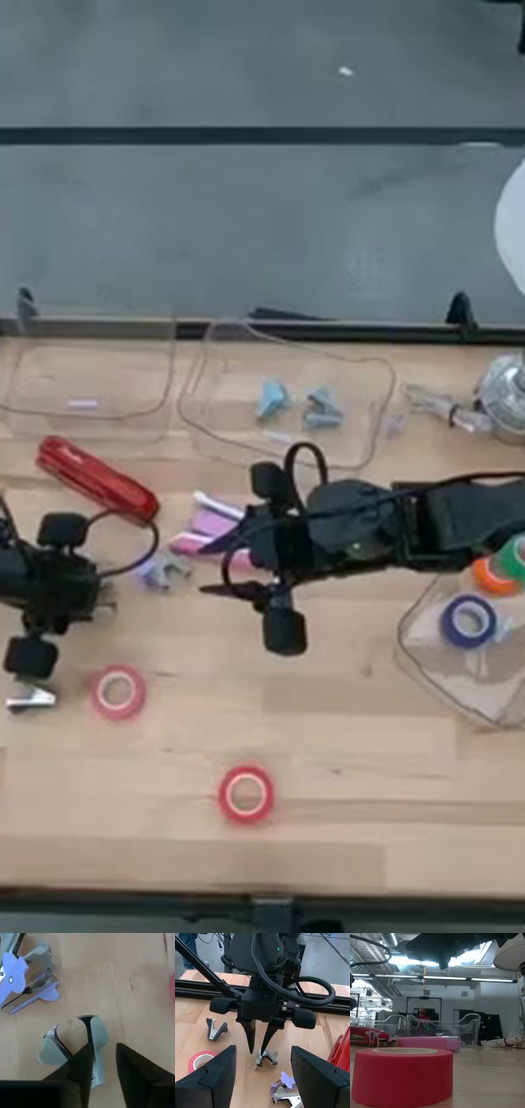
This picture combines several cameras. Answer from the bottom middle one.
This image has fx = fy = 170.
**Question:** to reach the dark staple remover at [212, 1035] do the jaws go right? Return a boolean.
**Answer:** False

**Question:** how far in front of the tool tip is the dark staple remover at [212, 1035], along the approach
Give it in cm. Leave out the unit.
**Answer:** 25.0

